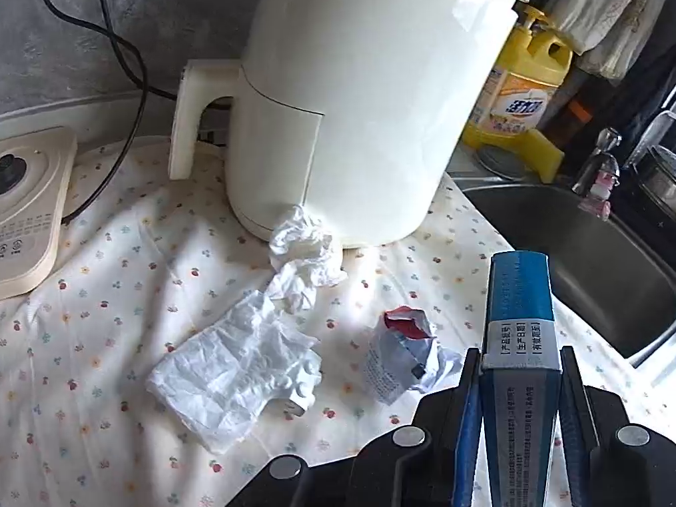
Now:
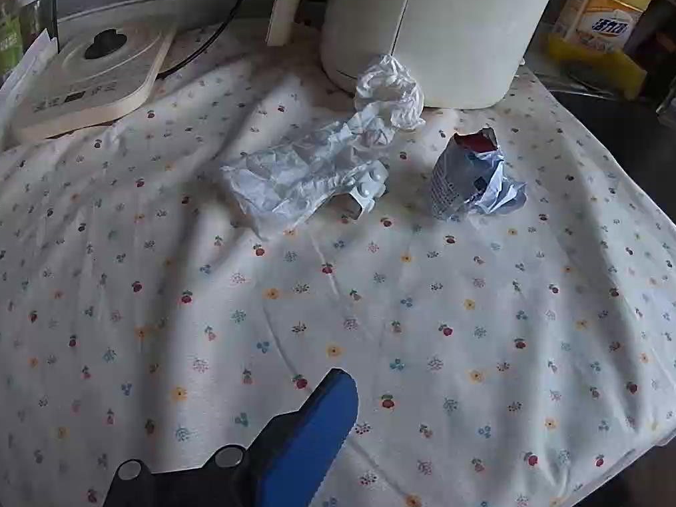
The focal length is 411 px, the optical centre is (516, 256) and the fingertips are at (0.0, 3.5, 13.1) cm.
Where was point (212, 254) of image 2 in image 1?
[172, 479]
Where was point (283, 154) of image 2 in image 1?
[210, 348]
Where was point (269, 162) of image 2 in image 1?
[199, 363]
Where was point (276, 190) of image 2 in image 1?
[215, 400]
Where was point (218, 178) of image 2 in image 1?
[151, 389]
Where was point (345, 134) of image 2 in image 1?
[268, 308]
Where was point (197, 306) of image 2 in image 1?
out of view
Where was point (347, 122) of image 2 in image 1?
[266, 289]
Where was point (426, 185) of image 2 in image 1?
[360, 359]
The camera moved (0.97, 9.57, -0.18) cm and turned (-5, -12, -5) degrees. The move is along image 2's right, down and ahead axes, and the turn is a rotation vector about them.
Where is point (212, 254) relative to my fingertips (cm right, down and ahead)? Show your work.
In image 1: (172, 479)
Lens distortion: too large to triangulate
Depth ≈ 19.1 cm
Right of the camera ≈ -17.8 cm
Down from the camera ≈ -0.2 cm
From the fingertips = (right, down, depth) - fingertips = (-17.8, -0.2, 19.1) - (0.0, 3.5, 13.1) = (-17.8, -3.7, 6.0) cm
Between the fingers? no
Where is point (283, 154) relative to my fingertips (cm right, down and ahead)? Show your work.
In image 1: (210, 348)
Lens distortion: too large to triangulate
Depth ≈ 25.0 cm
Right of the camera ≈ -16.5 cm
Down from the camera ≈ -7.2 cm
From the fingertips = (right, down, depth) - fingertips = (-16.5, -7.2, 25.0) - (0.0, 3.5, 13.1) = (-16.5, -10.7, 11.9) cm
Between the fingers? no
